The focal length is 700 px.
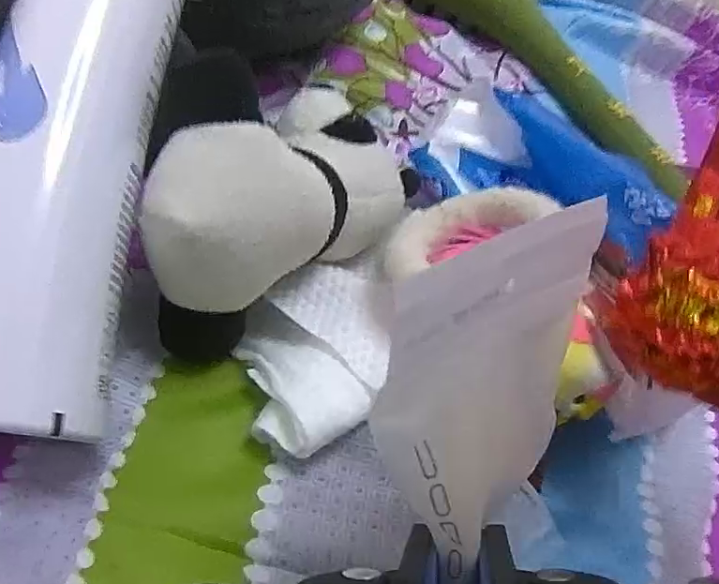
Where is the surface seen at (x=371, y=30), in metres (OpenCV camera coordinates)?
(0.003, -0.146, 0.374)

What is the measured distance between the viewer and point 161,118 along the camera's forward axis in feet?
0.691

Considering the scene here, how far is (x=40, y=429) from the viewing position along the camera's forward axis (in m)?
0.166

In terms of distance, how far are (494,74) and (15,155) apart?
0.945 ft

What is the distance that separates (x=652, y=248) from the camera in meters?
0.203

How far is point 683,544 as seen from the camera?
234 mm

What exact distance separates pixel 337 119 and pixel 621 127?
0.197 meters

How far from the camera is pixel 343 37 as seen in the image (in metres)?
0.364

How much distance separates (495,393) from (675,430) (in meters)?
0.178

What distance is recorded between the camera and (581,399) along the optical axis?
0.206 meters

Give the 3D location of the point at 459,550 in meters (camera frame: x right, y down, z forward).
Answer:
(0.018, 0.048, 0.125)

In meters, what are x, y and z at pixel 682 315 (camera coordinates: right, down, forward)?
(0.091, 0.005, 0.185)

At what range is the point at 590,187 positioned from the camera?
26.0 centimetres

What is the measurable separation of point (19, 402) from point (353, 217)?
0.129m

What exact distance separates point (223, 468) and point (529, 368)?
11.4cm

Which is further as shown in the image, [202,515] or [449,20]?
[449,20]

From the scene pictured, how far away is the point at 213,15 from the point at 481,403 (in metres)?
0.224

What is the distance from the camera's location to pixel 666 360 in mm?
188

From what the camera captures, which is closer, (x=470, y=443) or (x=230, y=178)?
(x=470, y=443)

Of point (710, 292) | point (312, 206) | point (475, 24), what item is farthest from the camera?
point (475, 24)

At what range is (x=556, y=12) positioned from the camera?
46.2cm

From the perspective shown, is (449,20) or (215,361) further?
(449,20)

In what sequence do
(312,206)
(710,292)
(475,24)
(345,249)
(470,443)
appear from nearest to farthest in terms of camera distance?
(470,443), (710,292), (312,206), (345,249), (475,24)
